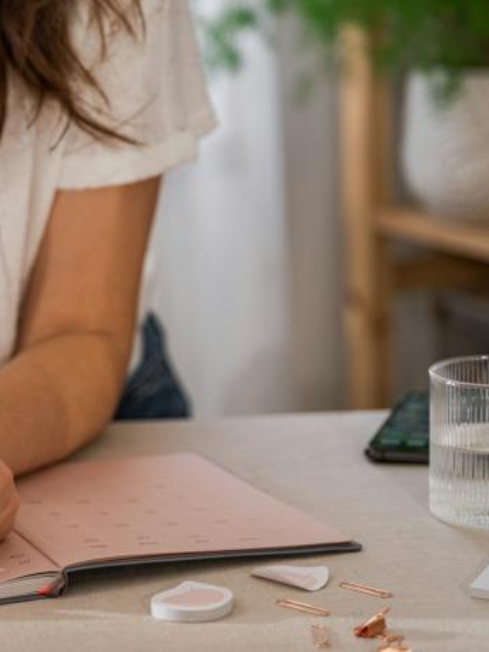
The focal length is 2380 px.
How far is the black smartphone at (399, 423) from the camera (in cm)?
149.8
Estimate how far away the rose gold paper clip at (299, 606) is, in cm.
124.6
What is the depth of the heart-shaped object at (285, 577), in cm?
128.0
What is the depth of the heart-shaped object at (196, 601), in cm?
124.2
